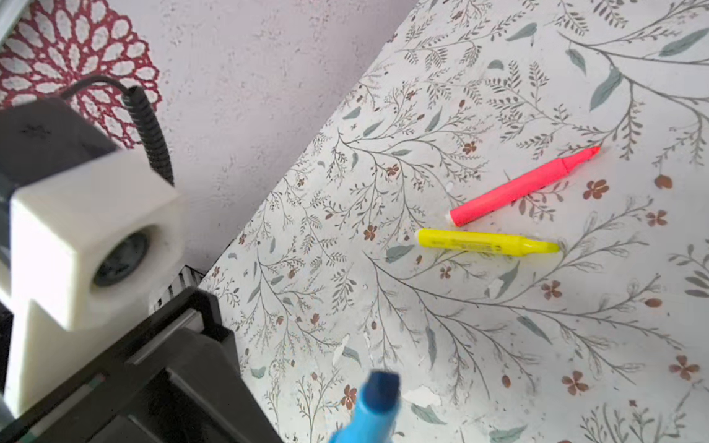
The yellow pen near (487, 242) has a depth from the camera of 0.34 m.
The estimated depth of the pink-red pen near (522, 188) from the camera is 0.35 m.
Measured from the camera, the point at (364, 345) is 0.38 m away.
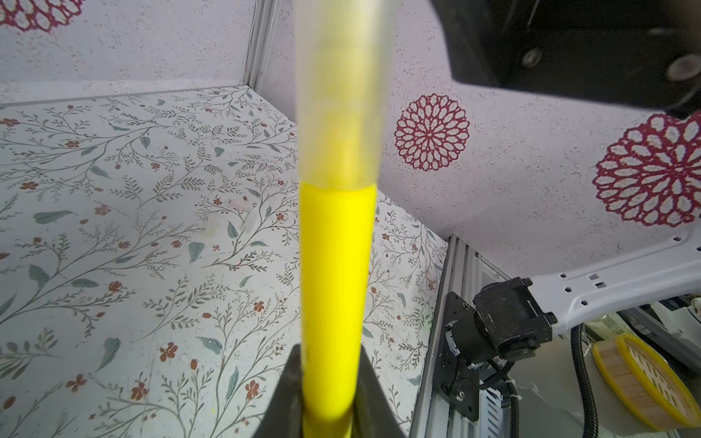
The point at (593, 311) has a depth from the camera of 0.29 m.
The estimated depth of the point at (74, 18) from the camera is 0.40 m.
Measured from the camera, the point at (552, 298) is 0.31 m away.
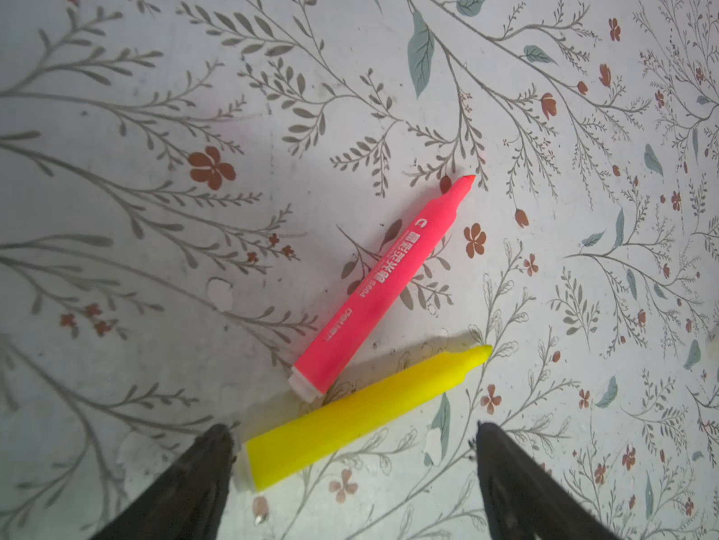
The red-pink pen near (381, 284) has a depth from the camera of 0.12 m.
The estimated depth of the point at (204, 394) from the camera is 0.11 m.
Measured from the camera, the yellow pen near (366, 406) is 0.12 m away.
